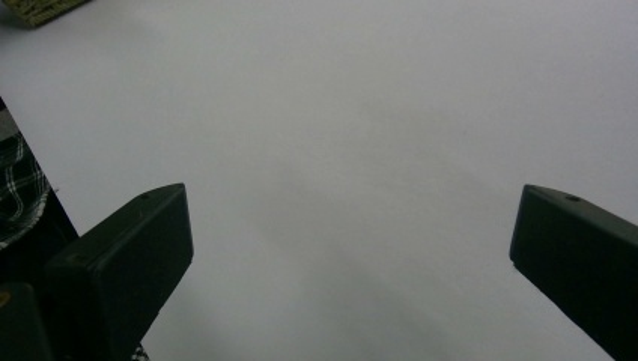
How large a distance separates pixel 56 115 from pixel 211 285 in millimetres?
202

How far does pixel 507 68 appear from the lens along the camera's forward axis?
0.230m

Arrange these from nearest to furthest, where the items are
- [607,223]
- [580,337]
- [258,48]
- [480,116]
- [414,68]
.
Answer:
[607,223]
[580,337]
[480,116]
[414,68]
[258,48]

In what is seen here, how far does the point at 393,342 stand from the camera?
15.3 cm

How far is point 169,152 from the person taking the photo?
0.742 feet

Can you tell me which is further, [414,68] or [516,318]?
[414,68]

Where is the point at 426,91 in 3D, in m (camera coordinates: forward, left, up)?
(0.228, -0.076, 0.062)

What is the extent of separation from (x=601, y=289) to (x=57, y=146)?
0.309 metres

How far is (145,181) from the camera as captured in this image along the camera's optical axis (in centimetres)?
21.6

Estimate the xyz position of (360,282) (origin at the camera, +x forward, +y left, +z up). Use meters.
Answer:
(0.169, -0.022, -0.053)

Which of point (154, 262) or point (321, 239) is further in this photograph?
point (321, 239)

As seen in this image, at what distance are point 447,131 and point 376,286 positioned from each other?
0.358ft

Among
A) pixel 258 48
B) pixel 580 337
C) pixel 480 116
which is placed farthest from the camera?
pixel 258 48

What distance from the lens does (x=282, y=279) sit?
0.174 meters

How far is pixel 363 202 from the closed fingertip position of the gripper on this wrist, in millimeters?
81

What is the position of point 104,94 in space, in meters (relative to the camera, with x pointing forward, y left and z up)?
(0.263, 0.173, 0.070)

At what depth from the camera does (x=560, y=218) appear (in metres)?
0.076

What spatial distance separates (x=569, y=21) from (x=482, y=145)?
14.0 centimetres

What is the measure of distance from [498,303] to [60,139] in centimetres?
30.7

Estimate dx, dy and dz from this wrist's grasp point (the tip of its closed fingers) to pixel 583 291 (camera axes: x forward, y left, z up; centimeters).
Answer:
(-4.1, -5.0, -1.8)

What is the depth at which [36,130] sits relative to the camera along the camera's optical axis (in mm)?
252

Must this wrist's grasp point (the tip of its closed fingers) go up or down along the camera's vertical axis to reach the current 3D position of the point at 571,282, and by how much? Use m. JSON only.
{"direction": "down", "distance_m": 0.017}

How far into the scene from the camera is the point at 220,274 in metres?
0.179

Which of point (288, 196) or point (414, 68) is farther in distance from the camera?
point (414, 68)

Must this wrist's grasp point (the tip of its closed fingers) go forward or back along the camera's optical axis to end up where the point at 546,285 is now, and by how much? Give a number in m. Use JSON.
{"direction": "back", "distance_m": 0.031}

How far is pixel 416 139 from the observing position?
0.209m

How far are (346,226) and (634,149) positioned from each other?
172mm
